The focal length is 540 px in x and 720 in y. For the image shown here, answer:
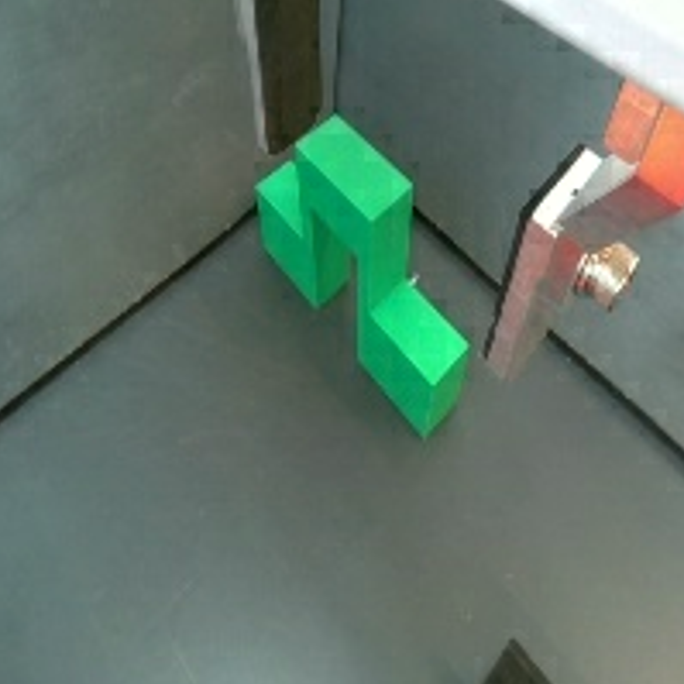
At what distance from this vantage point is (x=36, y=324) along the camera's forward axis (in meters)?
0.33

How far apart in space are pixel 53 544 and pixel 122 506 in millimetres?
38

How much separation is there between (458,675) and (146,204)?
0.945ft

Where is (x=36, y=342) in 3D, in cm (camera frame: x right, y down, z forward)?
(-18.8, 0.0, 33.4)

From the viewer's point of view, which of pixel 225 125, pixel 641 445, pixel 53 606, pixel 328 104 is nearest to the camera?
pixel 53 606

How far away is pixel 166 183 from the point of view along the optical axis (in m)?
0.37

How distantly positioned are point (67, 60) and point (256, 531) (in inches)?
9.73

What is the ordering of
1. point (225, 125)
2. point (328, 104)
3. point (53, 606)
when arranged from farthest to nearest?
point (328, 104), point (225, 125), point (53, 606)

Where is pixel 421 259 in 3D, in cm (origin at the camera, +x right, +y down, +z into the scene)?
(5.7, -4.5, 38.8)

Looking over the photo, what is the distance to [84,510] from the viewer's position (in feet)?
1.01

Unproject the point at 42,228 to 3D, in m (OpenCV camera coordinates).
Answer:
(-0.184, -0.053, 0.333)

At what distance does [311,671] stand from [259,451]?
9.8 centimetres

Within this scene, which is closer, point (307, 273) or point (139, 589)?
point (139, 589)

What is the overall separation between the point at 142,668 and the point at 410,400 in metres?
0.18

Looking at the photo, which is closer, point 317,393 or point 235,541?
point 235,541

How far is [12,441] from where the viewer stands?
1.072ft

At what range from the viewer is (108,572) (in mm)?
291

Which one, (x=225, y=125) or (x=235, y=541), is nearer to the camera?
(x=235, y=541)

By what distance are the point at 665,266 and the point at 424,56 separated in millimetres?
198

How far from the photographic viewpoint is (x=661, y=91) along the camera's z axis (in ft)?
0.21

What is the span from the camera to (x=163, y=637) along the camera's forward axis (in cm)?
27.6

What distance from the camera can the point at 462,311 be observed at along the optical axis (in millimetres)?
367

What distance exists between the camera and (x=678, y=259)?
310 millimetres
